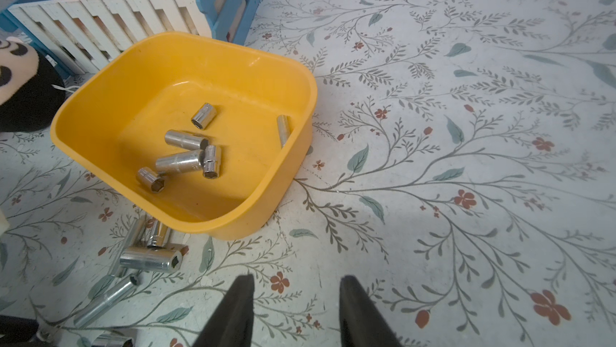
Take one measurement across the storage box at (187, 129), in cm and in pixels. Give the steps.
Physical size ≈ 16.6 cm
Edge pixels: (136, 204), (245, 47)
Apparent size = sqrt((245 - 136)^2 + (204 - 47)^2) = 191 px
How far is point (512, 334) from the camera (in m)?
0.155
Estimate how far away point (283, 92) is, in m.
0.256
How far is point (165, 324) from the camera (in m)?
0.188
